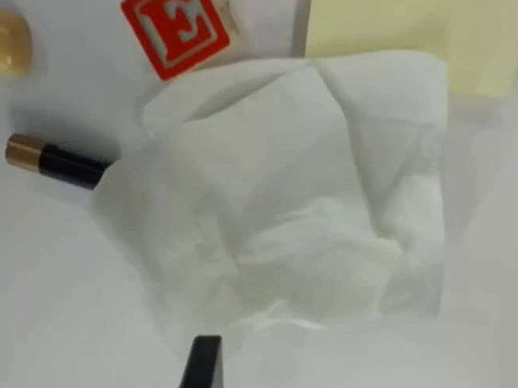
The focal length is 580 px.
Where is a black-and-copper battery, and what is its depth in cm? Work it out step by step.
Position in the image: (57, 162)
Edge pixels: (6, 145), (101, 177)
Size in the image = √((101 - 6)² + (177 - 145)²) = 100 px
True size ≈ 4.2 cm
Distance from the camera = focal length · true size / size in the image = 580 · 4.2 / 100 = 24.4 cm
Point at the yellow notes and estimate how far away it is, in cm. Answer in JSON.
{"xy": [420, 39], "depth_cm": 21.3}
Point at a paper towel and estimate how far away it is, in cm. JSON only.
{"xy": [300, 196], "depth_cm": 24.2}
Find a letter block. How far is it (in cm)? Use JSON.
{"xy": [177, 27], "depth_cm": 20.1}
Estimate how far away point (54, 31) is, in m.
0.236
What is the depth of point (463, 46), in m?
0.212
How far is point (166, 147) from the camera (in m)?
0.238
